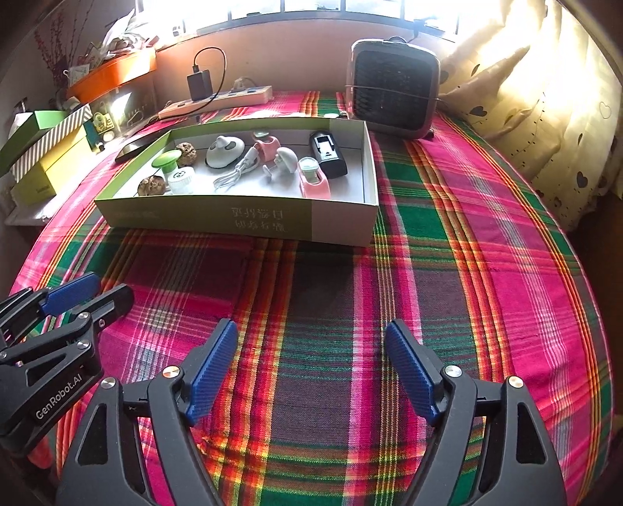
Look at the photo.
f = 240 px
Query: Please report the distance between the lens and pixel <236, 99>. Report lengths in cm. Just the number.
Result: 37.6
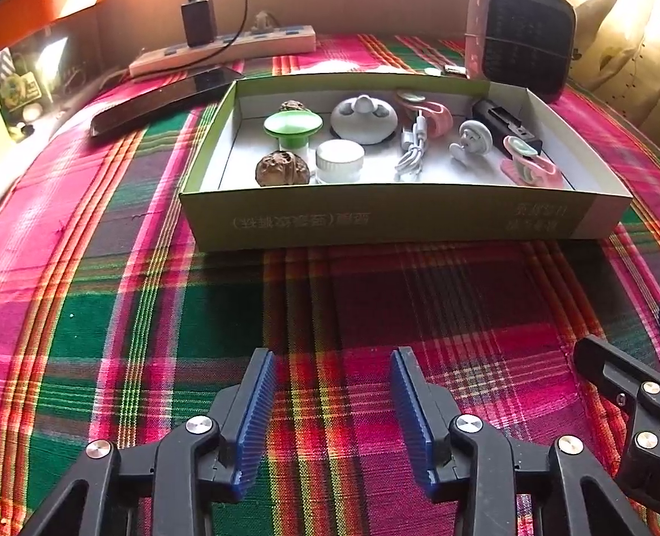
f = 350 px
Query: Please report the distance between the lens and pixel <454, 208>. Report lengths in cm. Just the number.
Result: 14.7
